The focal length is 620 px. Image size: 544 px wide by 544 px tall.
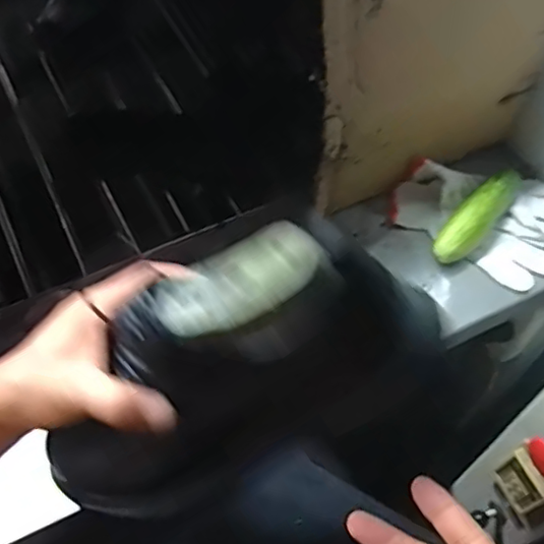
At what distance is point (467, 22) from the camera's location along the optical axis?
0.555 m

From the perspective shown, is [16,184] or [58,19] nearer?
[58,19]

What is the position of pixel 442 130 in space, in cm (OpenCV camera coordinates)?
(17.9, -14.7, 66.8)

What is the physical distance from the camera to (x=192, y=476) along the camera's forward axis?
366 mm

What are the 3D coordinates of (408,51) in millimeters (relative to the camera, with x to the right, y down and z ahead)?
(116, -188, 547)

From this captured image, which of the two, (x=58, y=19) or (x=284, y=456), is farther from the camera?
(x=58, y=19)

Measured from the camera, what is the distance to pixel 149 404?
0.337 meters

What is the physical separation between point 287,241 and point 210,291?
0.163 ft

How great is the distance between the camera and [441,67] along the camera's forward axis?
0.579m

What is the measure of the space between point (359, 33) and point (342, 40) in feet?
0.053

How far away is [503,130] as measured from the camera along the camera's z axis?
71.4cm

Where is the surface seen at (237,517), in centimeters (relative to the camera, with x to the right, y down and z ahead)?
(-2.7, 19.3, 47.7)

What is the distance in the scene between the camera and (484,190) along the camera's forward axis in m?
0.658

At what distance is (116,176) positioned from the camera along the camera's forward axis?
2.742 ft

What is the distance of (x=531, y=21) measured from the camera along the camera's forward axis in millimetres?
589

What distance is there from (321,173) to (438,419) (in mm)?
402

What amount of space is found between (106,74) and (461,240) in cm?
79.4

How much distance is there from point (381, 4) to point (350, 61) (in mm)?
47

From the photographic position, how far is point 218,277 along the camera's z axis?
32.7cm

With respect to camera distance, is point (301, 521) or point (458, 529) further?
point (301, 521)

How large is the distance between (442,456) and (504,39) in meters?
0.528

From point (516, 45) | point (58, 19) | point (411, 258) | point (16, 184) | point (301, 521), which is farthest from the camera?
point (16, 184)

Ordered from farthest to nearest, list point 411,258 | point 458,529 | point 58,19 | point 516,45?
point 58,19 → point 411,258 → point 516,45 → point 458,529
